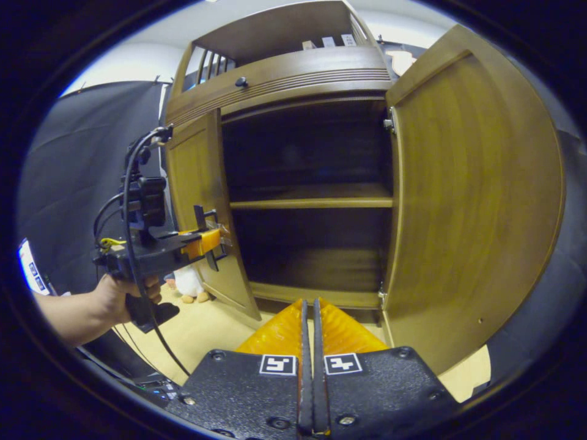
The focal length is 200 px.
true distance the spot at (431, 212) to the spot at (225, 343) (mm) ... 524
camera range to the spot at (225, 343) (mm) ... 378
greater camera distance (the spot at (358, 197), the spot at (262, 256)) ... spot at (262, 256)
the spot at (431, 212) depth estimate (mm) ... 156
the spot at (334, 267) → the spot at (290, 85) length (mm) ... 527
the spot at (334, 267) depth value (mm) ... 552
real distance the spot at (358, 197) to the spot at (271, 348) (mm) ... 282
